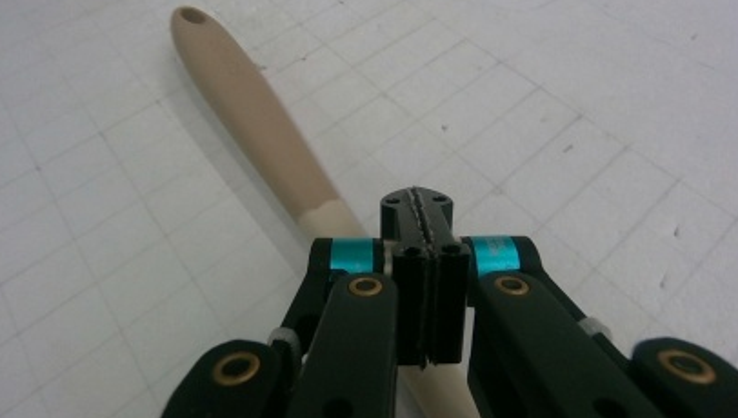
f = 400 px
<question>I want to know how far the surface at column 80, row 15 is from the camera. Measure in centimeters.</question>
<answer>19 centimeters</answer>
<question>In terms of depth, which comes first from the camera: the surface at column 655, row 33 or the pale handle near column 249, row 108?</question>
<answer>the pale handle near column 249, row 108</answer>
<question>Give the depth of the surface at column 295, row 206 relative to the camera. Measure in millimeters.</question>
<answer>116 millimeters</answer>
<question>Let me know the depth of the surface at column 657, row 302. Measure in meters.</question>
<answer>0.11 meters</answer>
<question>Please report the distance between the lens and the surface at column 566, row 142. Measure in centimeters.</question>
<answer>14 centimeters</answer>
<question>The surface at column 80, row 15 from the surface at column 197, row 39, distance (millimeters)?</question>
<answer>82 millimeters</answer>
